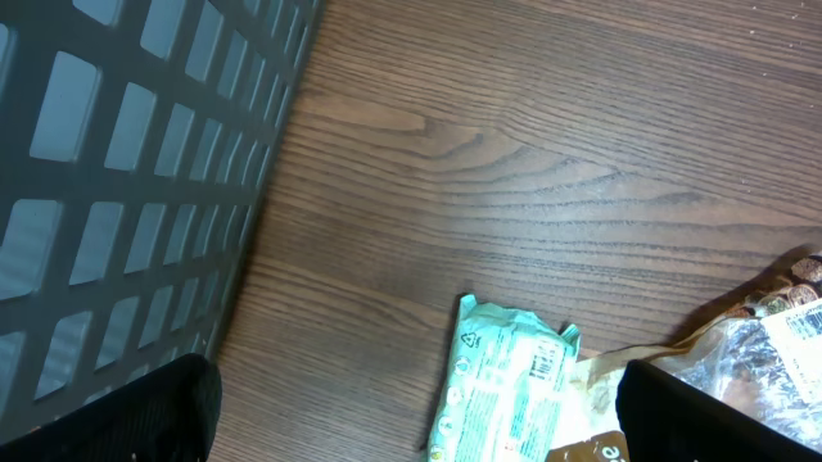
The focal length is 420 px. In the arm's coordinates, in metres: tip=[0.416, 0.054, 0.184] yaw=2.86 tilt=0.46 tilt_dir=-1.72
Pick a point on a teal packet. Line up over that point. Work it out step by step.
Teal packet: at (511, 359)
Spot straight below the gripper: (428, 282)
Gap right in the picture ≈ 0.052 m
Gap up in the picture ≈ -0.044 m
Picture right, in the arm's axes = (cos(yaw), sin(yaw)) = (cos(2.86), sin(2.86)) = (-0.961, 0.278)
Picture up, in the arm's axes = (-sin(yaw), cos(yaw)) = (-0.278, -0.961)
Move = gap right × picture right + gap up × picture up = 0.052 × (-0.961, 0.278) + (-0.044) × (-0.278, -0.961) = (-0.038, 0.057) m
New position = tip + move = (0.416, 0.054) + (-0.038, 0.057) = (0.378, 0.111) m
Length of the move = √((-0.038)² + 0.057²) = 0.069 m
Lined up before moving (within 0.02 m)? 0.069 ≥ 0.02, so no
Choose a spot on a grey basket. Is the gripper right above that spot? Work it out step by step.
Grey basket: at (149, 84)
Spot straight below the gripper: (428, 282)
Gap right in the picture ≈ -0.084 m
Gap up in the picture ≈ 0.080 m
Picture right, in the arm's axes = (cos(yaw), sin(yaw)) = (cos(2.86), sin(2.86)) = (-0.961, 0.278)
Picture up, in the arm's axes = (-sin(yaw), cos(yaw)) = (-0.278, -0.961)
Move = gap right × picture right + gap up × picture up = -0.084 × (-0.961, 0.278) + 0.080 × (-0.278, -0.961) = (0.058, -0.100) m
New position = tip + move = (0.416, 0.054) + (0.058, -0.100) = (0.474, -0.046) m
Length of the move = √(0.058² + (-0.100)²) = 0.116 m
Lined up (within 0.02 m)? 0.116 ≥ 0.02, so no
